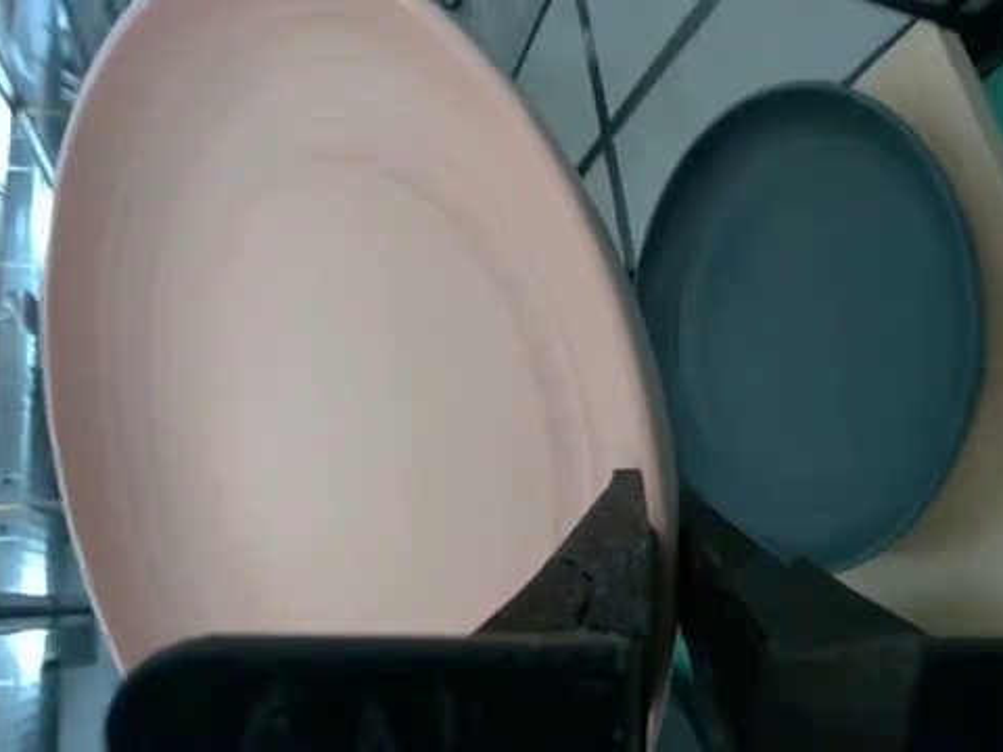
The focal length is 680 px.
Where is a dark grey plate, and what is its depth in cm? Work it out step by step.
Pixel: (809, 280)
Opposite edges: (765, 94), (871, 554)
Apparent size = √((871 - 765)² + (554 - 94)²) = 472 px
Actual size ≈ 18.4 cm
Distance from the camera = focal length × actual size / apparent size = 680 × 18.4 / 472 = 26.5 cm
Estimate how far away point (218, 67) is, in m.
0.146
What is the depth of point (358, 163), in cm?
14.4
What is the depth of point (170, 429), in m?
0.197
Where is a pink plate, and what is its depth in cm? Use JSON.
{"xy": [358, 400], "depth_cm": 16.5}
